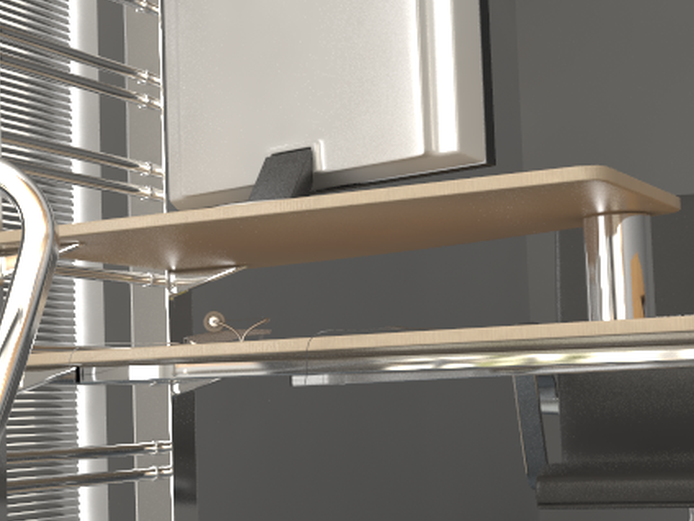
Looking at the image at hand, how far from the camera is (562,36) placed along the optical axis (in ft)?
20.9

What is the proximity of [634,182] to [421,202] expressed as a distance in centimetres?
23

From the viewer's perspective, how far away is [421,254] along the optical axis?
5.34 meters

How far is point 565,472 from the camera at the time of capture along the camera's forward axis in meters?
2.33

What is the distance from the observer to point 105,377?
1.78m

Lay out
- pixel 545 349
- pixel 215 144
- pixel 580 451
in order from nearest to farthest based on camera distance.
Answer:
pixel 545 349 < pixel 215 144 < pixel 580 451

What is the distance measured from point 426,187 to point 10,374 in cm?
95

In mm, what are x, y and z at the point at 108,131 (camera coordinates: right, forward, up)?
(-601, 3635, 324)

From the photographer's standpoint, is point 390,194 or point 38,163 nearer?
point 390,194

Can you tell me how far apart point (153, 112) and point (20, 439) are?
4.25ft

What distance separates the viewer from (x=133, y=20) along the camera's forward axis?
2.34 meters

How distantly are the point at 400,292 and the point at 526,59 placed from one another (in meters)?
1.72

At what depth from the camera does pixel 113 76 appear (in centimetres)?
367

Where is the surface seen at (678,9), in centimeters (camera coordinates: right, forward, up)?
(136, 614, 104)

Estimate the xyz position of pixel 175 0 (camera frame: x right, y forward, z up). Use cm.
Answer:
(-24, 202, 36)

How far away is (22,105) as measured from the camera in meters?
3.44

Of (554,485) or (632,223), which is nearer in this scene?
(632,223)

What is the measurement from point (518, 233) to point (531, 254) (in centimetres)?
444

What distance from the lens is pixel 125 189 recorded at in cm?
224

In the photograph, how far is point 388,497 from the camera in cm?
493

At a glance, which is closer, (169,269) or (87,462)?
(169,269)

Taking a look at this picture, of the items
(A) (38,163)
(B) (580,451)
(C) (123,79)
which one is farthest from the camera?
(C) (123,79)

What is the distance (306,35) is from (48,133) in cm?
180
